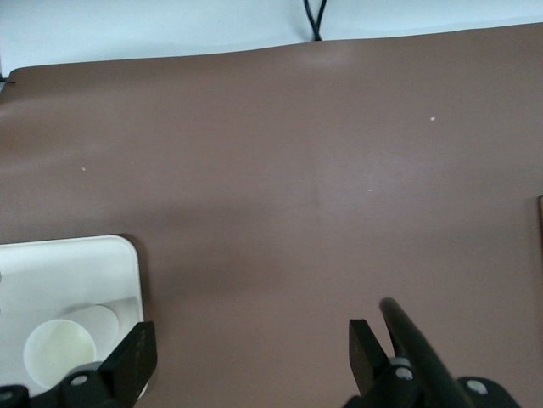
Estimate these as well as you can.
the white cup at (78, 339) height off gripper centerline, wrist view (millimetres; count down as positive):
+120
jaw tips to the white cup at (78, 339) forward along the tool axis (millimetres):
203
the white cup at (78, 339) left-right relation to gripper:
left
